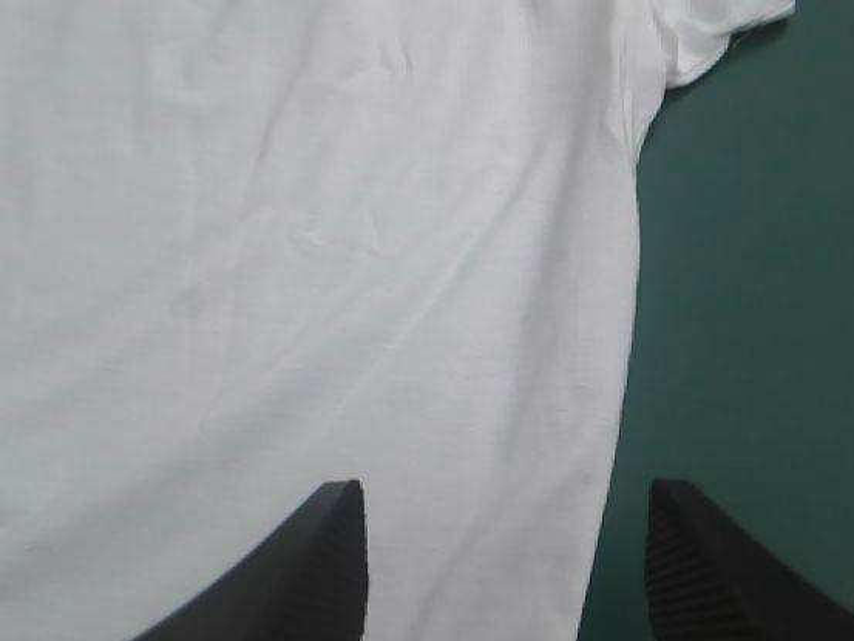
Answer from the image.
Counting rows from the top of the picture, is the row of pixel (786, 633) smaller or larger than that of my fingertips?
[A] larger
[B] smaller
A
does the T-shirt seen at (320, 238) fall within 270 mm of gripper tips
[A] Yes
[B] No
A
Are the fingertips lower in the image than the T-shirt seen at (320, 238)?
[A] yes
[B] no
A
